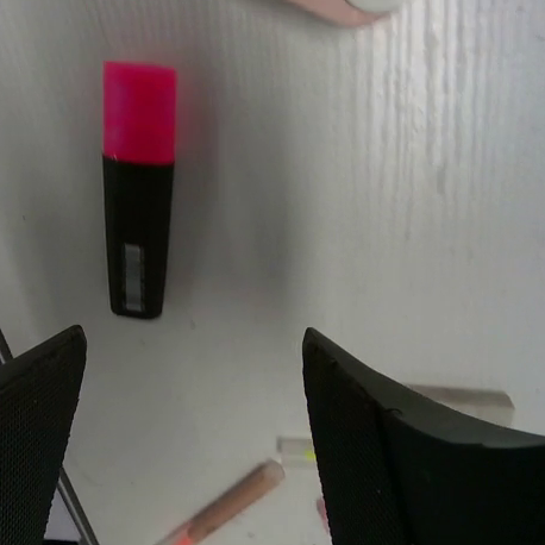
how far is the highlighter located at (137, 188) in front of gripper along the direction its pointing
57 millimeters
For the highlighter located at (137, 188), what's the left/right correction for the gripper?
22 millimeters left
Could you work out how far sideways the hand has to go to line up with the pencil located at (223, 509)?
13 millimeters right
Estimate the distance between the camera and the pencil located at (223, 509).
272 millimeters
